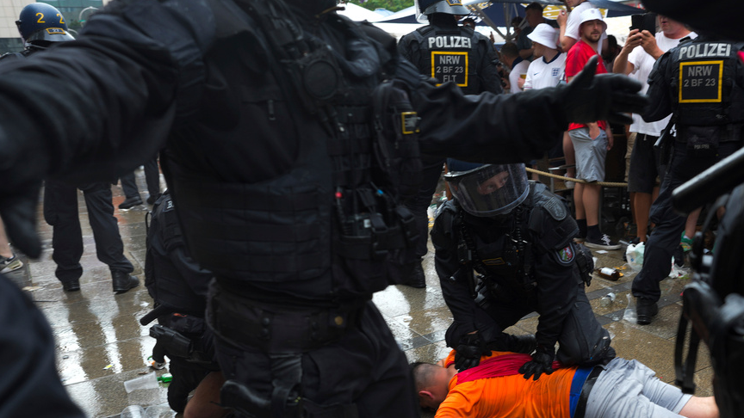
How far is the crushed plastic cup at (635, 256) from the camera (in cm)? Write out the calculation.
Opposite edges: (639, 242), (636, 271)
Actual size ≈ 25.8 cm
Size in the image = √((639 - 636)² + (271 - 242)²) = 29 px
Focal length ≈ 630 px
Depth = focal length × actual size / size in the image = 630 × 25.8 / 29 = 560.5 cm
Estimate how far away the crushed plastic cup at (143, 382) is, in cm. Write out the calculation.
Opposite edges: (125, 389), (157, 379)
Actual size ≈ 20.4 cm
Size in the image = √((157 - 125)² + (389 - 379)²) = 34 px
Depth = focal length × actual size / size in the image = 630 × 20.4 / 34 = 378.0 cm
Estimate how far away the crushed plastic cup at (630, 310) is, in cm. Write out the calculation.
Opposite edges: (630, 293), (629, 322)
Actual size ≈ 20.9 cm
Size in the image = √((630 - 629)² + (322 - 293)²) = 29 px
Depth = focal length × actual size / size in the image = 630 × 20.9 / 29 = 454.0 cm
